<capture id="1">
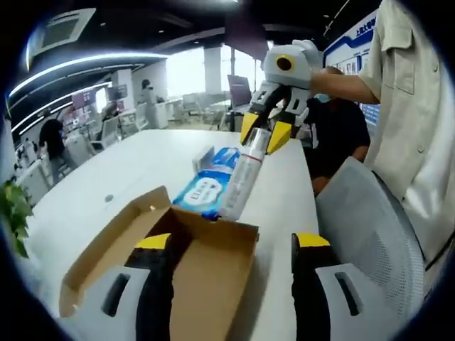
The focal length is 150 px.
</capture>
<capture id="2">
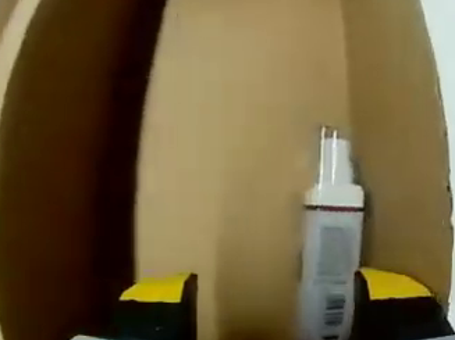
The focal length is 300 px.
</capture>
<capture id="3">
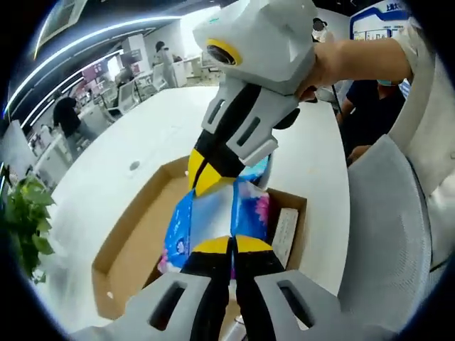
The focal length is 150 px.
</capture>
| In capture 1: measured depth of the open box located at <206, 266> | 223 mm |
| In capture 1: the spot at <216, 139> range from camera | 778 mm |
